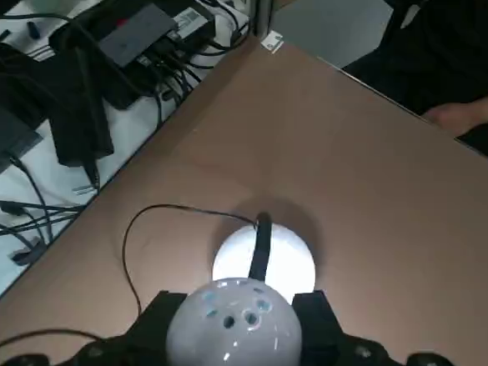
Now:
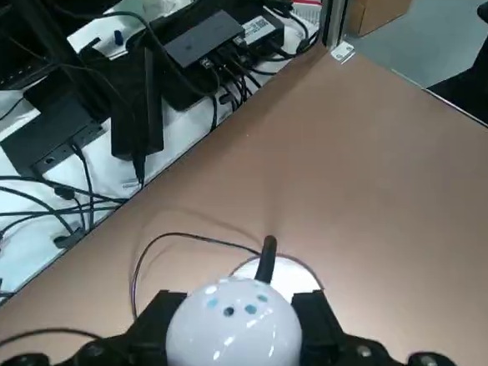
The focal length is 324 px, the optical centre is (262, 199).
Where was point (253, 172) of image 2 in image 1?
[206, 166]
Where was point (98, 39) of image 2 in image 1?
[8, 32]
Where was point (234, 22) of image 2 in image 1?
[165, 15]
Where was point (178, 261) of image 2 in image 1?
[150, 258]
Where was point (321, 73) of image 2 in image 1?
[256, 64]
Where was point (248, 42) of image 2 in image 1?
[182, 37]
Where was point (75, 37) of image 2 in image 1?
out of view
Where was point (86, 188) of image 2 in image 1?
[37, 202]
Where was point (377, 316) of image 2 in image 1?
[330, 276]
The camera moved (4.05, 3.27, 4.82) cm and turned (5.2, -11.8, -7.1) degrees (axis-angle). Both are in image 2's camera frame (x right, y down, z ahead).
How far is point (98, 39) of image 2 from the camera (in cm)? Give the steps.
Match in image 1: (8, 32)
Lens distortion: small
Corrected for the turn = (8, 32) rotated by (-5.2, 11.8, 7.1) degrees = (126, 63)
Disparity in x = 126 - 98 = 28 px
Pixels from centre = 126 - 262 = -136 px
Depth = (focal length · move right - pixels from centre · move ahead) / disparity = (324 · 4.05 - (-136) · 4.82) / 28 = (1312.2 - (-655.52)) / 28 = 1967.72 / 28 = 70.3 cm
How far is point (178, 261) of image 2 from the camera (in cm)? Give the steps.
Match in image 1: (150, 258)
Lens distortion: small
Corrected for the turn = (150, 258) rotated by (-5.2, 11.8, 7.1) degrees = (211, 275)
Disparity in x = 211 - 178 = 33 px
Pixels from centre = 211 - 262 = -51 px
Depth = (focal length · move right - pixels from centre · move ahead) / disparity = (324 · 4.05 - (-51) · 4.82) / 33 = (1312.2 - (-245.82)) / 33 = 1558.02 / 33 = 47.2 cm
